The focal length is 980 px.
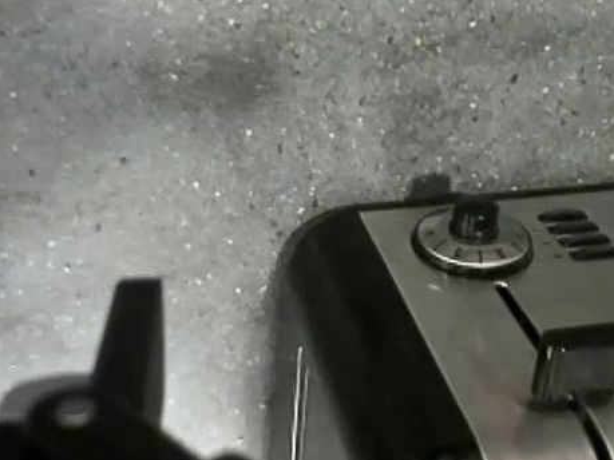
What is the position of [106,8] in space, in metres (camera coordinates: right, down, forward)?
(-0.080, -0.088, 0.383)

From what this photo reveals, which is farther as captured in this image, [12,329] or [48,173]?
[12,329]

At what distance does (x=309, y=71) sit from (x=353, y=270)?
0.087 metres

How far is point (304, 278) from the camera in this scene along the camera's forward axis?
437mm

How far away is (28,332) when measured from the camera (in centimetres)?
45.6

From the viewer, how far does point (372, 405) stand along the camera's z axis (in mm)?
363

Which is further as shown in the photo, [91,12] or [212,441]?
[212,441]

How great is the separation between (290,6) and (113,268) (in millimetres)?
145

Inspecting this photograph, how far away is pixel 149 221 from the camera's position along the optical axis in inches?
17.28

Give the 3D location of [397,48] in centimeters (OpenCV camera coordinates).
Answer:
(3.9, -7.8, 42.4)

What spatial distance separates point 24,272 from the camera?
1.436ft

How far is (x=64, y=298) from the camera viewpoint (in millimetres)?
451

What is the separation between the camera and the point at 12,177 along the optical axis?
1.352ft

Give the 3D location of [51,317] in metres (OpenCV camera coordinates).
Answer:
(-0.120, 0.041, 0.454)

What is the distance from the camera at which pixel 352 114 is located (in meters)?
0.435

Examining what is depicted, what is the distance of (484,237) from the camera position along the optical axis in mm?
418

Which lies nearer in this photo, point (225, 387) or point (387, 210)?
point (387, 210)

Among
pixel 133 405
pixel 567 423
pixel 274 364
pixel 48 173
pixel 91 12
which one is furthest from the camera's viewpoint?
pixel 274 364

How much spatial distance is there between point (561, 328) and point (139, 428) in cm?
26.6

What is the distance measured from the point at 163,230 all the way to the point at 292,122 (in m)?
0.077

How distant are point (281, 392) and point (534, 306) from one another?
0.141 metres

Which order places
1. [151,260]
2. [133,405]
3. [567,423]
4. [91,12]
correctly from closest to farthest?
[133,405], [567,423], [91,12], [151,260]
